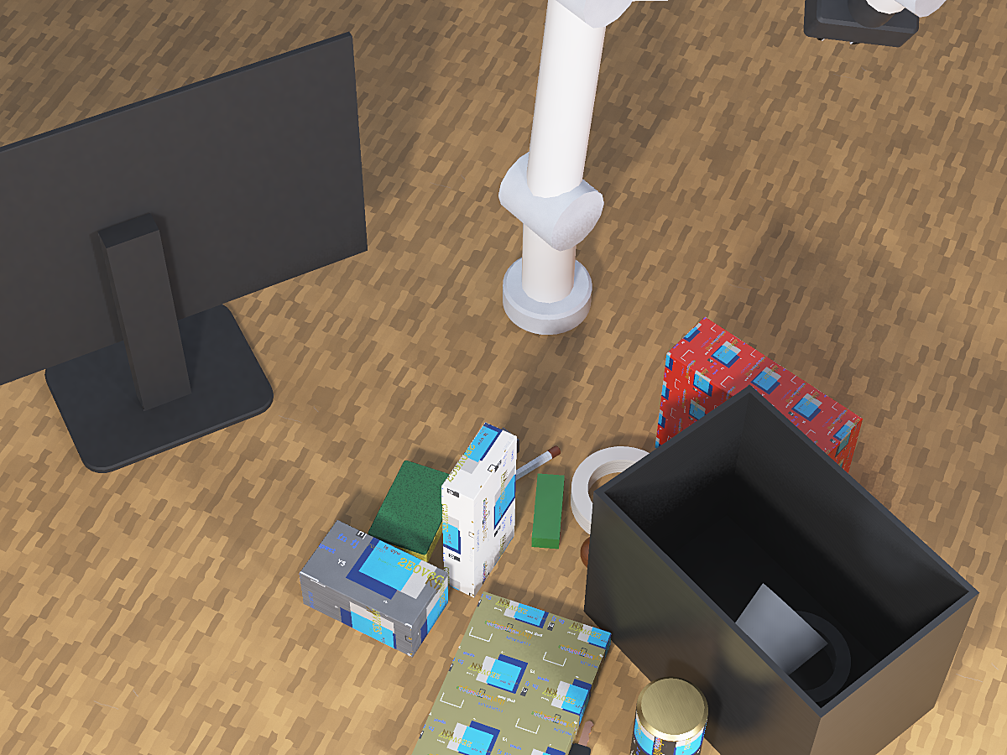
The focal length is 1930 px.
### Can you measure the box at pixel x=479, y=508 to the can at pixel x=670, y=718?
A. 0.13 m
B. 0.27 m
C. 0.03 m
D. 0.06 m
B

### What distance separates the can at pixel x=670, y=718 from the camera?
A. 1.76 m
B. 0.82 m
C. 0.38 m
A

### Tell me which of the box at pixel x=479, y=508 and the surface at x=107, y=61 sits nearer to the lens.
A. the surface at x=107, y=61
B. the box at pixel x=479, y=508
B

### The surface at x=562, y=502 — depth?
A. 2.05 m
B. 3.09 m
A

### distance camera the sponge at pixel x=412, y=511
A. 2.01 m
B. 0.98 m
A

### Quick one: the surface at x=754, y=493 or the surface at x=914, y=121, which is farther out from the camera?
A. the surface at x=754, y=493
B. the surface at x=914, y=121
B

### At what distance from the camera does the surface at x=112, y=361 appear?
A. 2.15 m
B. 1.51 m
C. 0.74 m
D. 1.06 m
A

